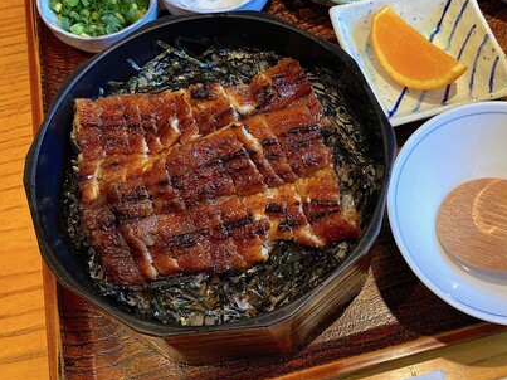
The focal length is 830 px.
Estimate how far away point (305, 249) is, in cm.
41.9
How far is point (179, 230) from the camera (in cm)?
40.9
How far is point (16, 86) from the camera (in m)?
0.514
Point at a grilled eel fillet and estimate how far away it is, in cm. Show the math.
Location: (208, 175)
Endpoints: (79, 193), (331, 160)
Apparent span = √((331 − 79)² + (193 − 160)²) = 254 px
Real span ≈ 12.9 cm
Depth = focal length × real span / apparent span = 830 × 12.9 / 254 = 42.2 cm
